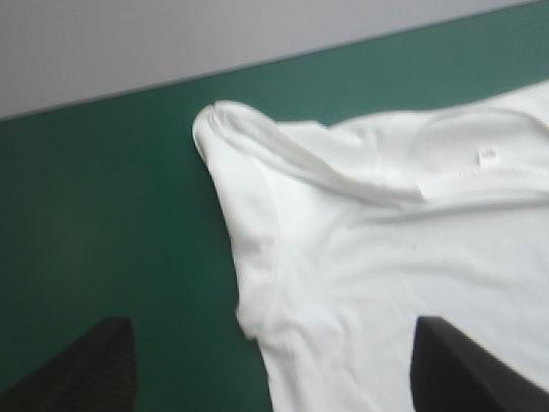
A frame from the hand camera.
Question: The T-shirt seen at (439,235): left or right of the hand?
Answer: right

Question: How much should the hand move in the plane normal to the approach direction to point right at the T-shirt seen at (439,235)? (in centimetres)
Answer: 13.5 cm to the right, 8.2 cm down

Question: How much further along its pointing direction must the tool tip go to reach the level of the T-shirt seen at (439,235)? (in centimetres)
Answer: 26.8 cm

